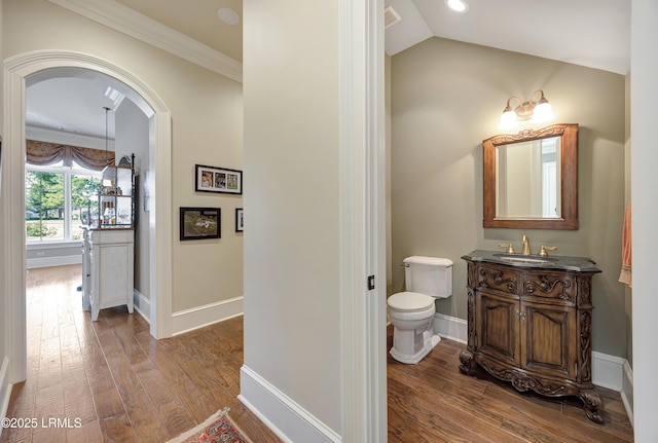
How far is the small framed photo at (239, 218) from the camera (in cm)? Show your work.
Edges: (239, 207), (239, 232)
Real size ≈ 31.2 cm
Size in the image = 232 - 207 = 25 px
Focal length ≈ 260 px
Depth = focal length * real size / size in the image = 260 * 31.2 / 25 = 324.5 cm
